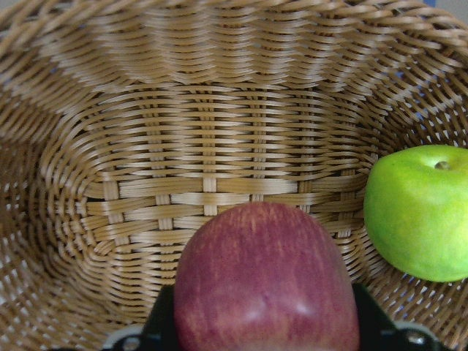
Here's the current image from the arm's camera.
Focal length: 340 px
- Would a stick that only spans the distance from the camera to the red apple located at 264,283 be long enough to touch the green apple located at 417,189 from the camera?
- no
- Which way could the red apple located at 264,283 slide in the image and risk hitting the green apple located at 417,189, right or left?
- right
- Is it wrong to say that the green apple located at 417,189 sits left of the red apple located at 264,283 from the camera's point of view?
- yes
